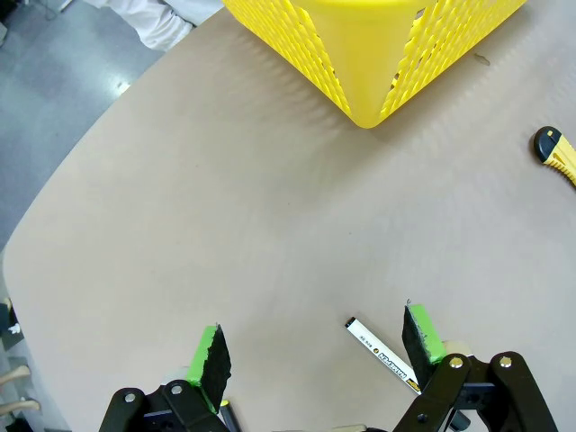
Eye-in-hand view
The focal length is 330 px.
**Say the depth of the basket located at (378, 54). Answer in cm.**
Its depth is about 12 cm.

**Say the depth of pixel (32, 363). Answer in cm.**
Its depth is about 135 cm.

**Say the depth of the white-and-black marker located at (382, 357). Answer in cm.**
Its depth is about 22 cm.

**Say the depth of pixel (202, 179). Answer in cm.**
Its depth is about 28 cm.

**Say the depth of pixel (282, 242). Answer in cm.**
Its depth is about 25 cm.

